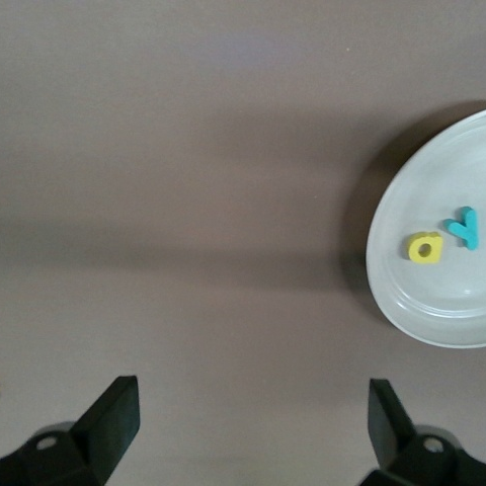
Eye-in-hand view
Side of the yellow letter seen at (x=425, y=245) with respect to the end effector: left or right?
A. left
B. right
B. right
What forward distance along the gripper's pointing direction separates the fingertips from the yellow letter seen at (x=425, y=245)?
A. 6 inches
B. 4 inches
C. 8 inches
A. 6 inches
